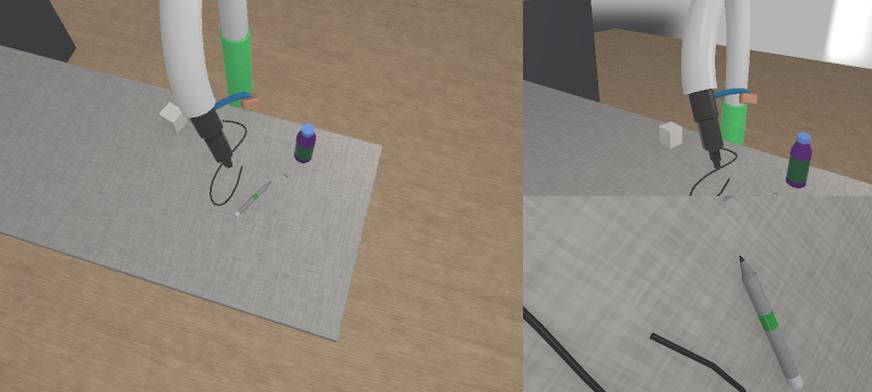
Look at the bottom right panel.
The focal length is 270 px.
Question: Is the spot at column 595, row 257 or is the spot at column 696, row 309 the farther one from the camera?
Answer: The spot at column 696, row 309.

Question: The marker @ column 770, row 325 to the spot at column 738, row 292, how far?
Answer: Approximately 3.6 cm.

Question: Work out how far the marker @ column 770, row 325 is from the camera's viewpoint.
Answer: Approximately 21.2 cm.

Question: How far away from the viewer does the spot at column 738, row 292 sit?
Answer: Approximately 21.0 cm.

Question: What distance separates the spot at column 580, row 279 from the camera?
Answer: Approximately 16.1 cm.

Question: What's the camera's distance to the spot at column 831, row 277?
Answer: Approximately 25.4 cm.

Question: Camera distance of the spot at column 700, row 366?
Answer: Approximately 20.0 cm.

